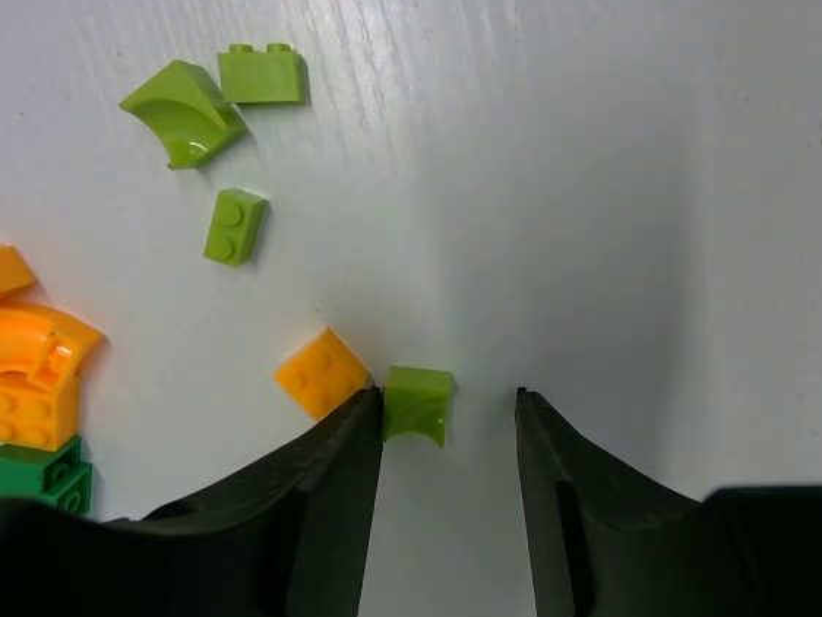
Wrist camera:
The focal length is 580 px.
1. In this picture, the light green lego at (180, 104) is left of the gripper or right?
Left, I think.
2. In this picture, the curved lego at (44, 342) is left of the gripper or right?
Left, I think.
3. How far in the gripper's pointing direction does the light green lego at (180, 104) lie beyond the fingertips in millimetres?
Something like 32 mm.
